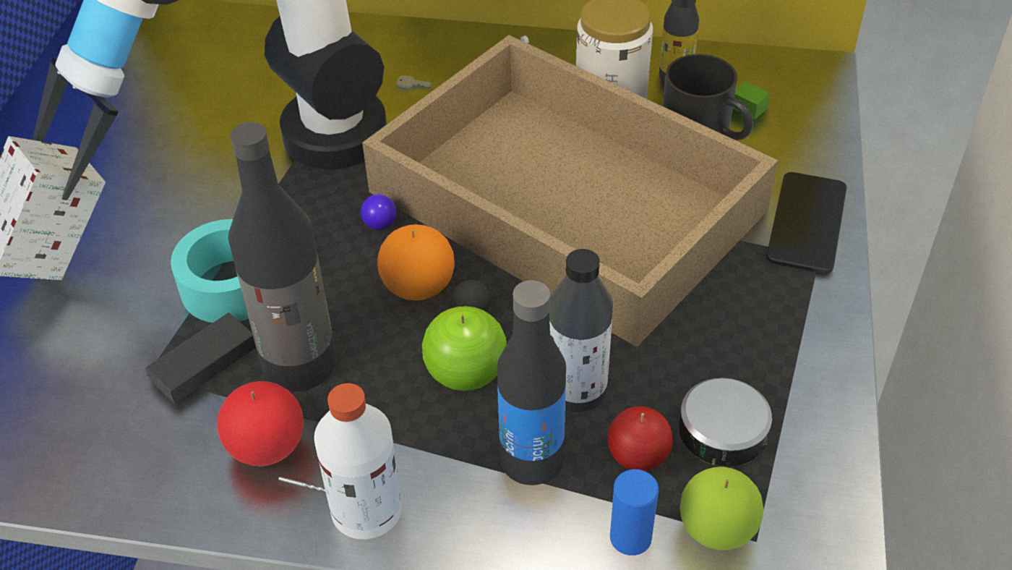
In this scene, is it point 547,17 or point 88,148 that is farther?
point 547,17

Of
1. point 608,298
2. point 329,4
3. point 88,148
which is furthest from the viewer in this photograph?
point 329,4

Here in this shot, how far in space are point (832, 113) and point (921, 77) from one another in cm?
165.4

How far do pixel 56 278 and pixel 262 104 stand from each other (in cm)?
36.6

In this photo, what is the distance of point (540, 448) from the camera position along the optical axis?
1.076 meters

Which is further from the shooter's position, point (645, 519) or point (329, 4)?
point (329, 4)

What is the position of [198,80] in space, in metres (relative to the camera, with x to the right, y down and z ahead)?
(-0.398, -0.264, 1.549)

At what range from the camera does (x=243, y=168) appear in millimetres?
1015

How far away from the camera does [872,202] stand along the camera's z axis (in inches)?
105.30

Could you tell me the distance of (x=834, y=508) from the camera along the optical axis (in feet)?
3.593

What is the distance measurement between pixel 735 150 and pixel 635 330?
0.255 metres

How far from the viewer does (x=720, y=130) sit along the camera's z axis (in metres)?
1.427

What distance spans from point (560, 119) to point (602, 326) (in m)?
0.456

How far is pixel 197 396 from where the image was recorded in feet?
3.925

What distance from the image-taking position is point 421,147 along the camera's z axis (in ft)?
4.646

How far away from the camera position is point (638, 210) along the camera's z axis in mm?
1364

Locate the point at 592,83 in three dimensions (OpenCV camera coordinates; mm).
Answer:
(102, -237, 1411)
